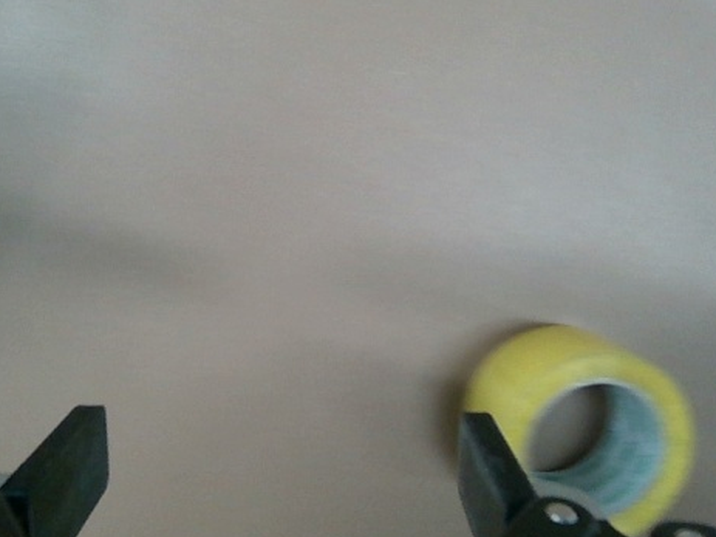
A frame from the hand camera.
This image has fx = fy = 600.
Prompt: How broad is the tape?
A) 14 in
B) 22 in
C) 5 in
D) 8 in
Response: C

